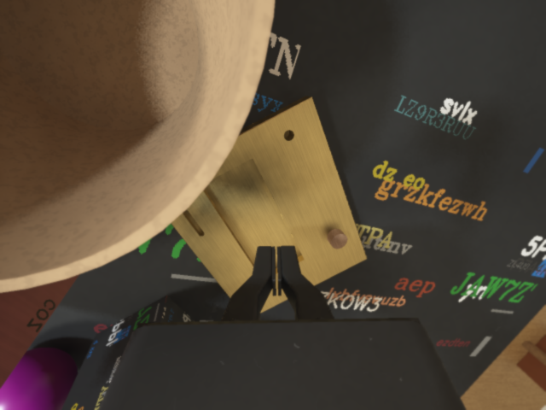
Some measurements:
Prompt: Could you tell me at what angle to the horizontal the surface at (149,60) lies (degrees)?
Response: 0

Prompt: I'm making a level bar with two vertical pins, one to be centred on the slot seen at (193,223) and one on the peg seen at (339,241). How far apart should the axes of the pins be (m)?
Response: 0.110

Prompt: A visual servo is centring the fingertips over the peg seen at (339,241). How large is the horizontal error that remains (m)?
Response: 0.060

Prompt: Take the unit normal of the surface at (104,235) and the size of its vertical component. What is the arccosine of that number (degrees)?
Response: 89

